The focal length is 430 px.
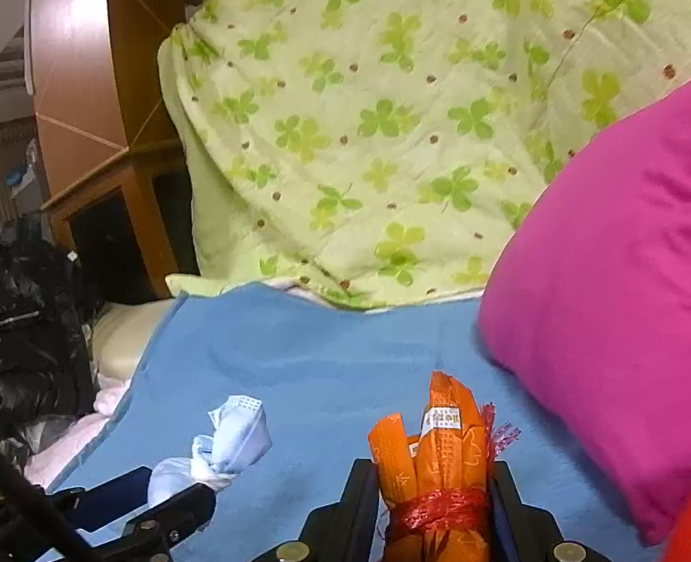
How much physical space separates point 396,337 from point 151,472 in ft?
1.381

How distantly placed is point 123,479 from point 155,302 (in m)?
0.947

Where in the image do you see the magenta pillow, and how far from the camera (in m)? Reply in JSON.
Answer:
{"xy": [649, 299], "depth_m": 0.215}

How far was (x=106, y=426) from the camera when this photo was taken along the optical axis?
57.6cm

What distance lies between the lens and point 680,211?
0.210 m

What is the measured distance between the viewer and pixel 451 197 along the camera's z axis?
2.758 ft

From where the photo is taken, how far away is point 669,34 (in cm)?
38.5

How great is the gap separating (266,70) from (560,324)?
0.941 metres

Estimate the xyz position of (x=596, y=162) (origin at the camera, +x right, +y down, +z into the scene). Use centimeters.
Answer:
(22.7, -12.2, 34.5)

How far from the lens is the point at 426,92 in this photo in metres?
0.870

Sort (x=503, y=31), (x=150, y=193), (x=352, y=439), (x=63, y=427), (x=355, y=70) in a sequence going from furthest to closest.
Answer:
(x=150, y=193) → (x=355, y=70) → (x=503, y=31) → (x=63, y=427) → (x=352, y=439)

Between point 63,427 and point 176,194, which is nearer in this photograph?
point 63,427

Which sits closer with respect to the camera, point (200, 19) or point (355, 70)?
point (355, 70)

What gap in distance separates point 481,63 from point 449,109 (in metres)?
0.131

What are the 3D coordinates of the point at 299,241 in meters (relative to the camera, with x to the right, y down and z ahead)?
(-0.096, -0.081, 0.884)

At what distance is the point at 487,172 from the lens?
81.9 cm

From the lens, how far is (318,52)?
918mm

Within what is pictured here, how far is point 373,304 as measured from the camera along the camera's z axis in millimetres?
759
